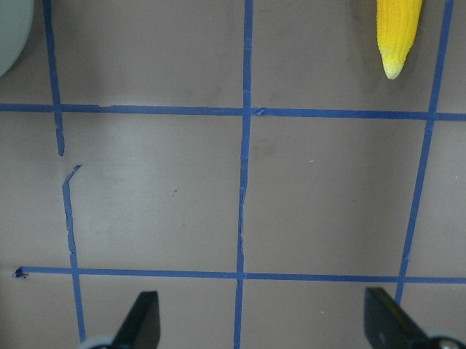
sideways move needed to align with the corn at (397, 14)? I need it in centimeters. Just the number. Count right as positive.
16.2

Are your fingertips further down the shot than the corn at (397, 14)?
yes

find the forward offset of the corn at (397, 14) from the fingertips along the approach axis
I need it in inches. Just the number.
9.0

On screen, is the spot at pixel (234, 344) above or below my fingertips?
below

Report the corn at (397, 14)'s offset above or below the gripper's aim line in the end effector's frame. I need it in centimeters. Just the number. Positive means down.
-20.9

